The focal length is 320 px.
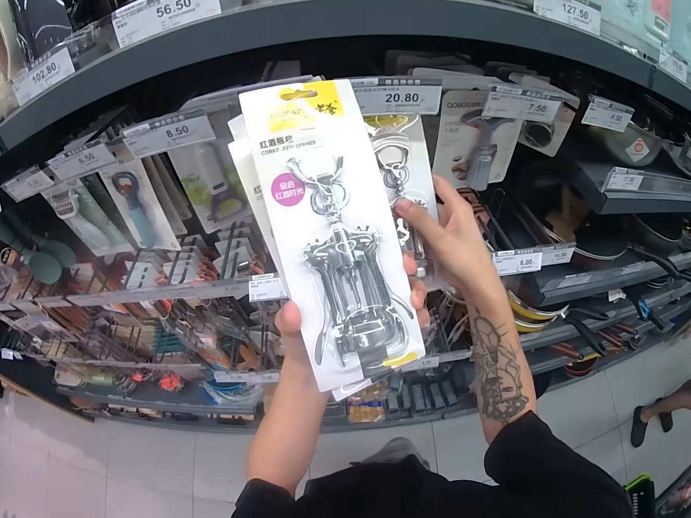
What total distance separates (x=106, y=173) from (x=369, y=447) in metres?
1.043

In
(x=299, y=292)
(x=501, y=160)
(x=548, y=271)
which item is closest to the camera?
(x=299, y=292)

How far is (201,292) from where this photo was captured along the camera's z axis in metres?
0.470

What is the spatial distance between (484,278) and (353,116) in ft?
0.667

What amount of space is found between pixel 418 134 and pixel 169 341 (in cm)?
86.7

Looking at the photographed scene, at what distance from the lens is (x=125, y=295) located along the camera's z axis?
18.26 inches

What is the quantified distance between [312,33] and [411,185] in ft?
0.623

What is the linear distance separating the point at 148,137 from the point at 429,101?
11.13 inches

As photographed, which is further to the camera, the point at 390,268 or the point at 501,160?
the point at 501,160

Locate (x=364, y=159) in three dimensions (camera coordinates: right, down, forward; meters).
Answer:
(0.015, -0.075, 0.236)

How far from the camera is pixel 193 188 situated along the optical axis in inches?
16.27

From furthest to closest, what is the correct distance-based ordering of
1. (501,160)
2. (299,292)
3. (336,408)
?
(336,408)
(501,160)
(299,292)

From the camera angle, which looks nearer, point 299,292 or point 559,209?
point 299,292

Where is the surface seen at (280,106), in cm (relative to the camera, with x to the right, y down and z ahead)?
(-4.6, -11.4, 21.6)

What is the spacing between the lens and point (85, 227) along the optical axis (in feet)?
1.356

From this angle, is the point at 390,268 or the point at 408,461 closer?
the point at 390,268

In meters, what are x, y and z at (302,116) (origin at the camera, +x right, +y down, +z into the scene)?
(-0.030, -0.107, 0.223)

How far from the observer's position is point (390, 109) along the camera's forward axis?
0.284 m

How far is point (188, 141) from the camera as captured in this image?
283 millimetres

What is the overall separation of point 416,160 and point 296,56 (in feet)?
1.185

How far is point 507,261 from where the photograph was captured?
47.9 cm

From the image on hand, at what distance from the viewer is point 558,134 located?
44.2 cm

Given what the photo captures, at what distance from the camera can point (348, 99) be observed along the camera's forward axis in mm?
233
